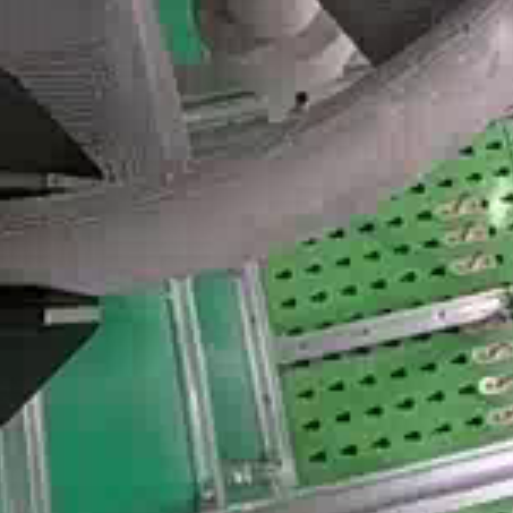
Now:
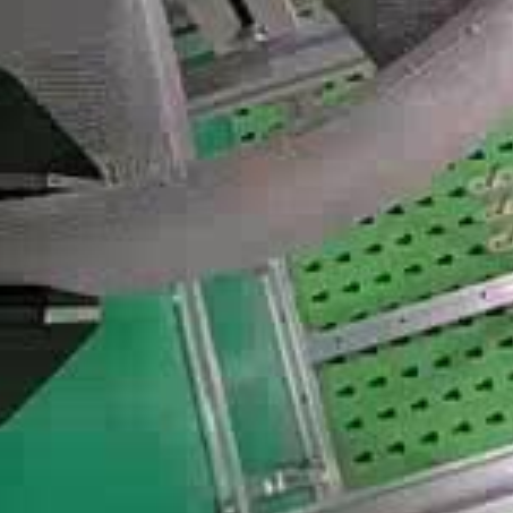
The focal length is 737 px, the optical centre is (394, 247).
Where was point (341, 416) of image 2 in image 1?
[300, 417]
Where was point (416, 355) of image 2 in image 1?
[375, 364]
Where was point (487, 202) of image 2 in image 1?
[452, 227]
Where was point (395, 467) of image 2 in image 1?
[347, 467]
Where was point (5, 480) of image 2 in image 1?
[51, 451]
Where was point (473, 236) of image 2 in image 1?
[437, 258]
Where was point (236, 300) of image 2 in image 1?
[220, 303]
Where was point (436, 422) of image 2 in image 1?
[388, 429]
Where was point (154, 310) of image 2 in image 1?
[153, 309]
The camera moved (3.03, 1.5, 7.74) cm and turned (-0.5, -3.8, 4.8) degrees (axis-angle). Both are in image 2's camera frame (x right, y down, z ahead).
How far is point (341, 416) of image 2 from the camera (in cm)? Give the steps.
In image 1: (300, 417)
Lens distortion: small
With the camera's turn undone = (300, 417) rotated by (0.5, 3.8, -4.8) degrees = (364, 414)
Disparity in x = 364 - 341 = 23 px
Pixels from centre = 364 - 394 = -30 px
Depth = (focal length * move right - pixels from centre * move ahead) / disparity = (737 * 3.03 - (-30) * 7.74) / 23 = (2233.11 - (-232.2)) / 23 = 2465.31 / 23 = 107.2 cm
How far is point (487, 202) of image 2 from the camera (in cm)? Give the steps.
In image 1: (452, 227)
Lens distortion: small
With the camera's turn undone = (452, 227) rotated by (0.5, 3.8, -4.8) degrees = (499, 214)
Disparity in x = 499 - 487 = 12 px
Pixels from centre = 499 - 394 = 105 px
Depth = (focal length * move right - pixels from centre * move ahead) / disparity = (737 * 3.03 - 105 * 7.74) / 12 = (2233.11 - 812.7) / 12 = 1420.41 / 12 = 118.4 cm
